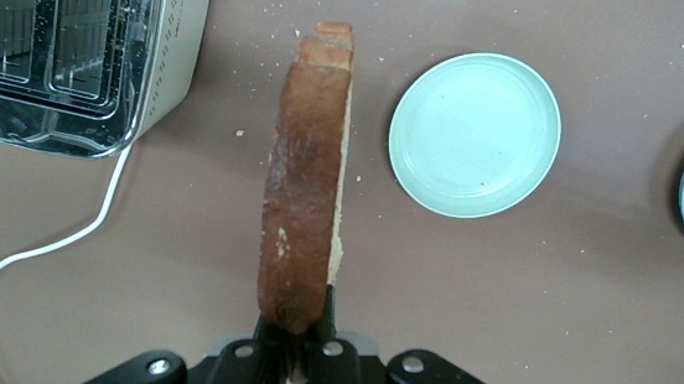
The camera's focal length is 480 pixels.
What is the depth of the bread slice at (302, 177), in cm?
12.2
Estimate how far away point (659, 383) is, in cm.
68.4
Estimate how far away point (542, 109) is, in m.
0.551
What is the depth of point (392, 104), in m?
0.557
